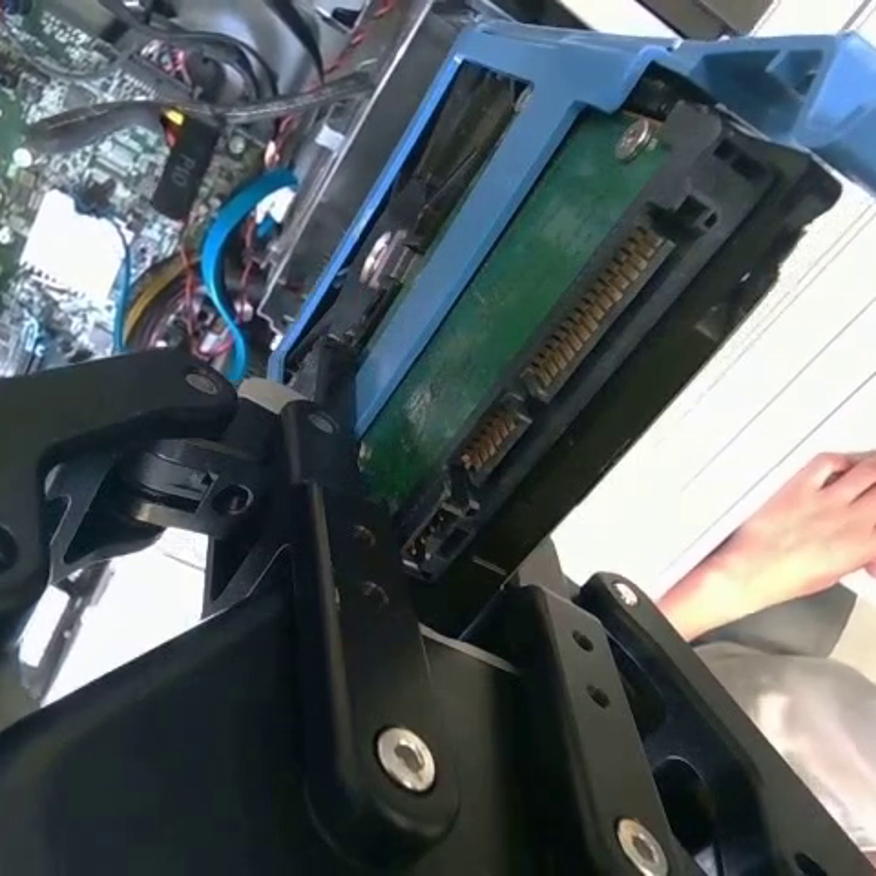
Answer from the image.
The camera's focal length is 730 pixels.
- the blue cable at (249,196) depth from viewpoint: 26.4 centimetres.
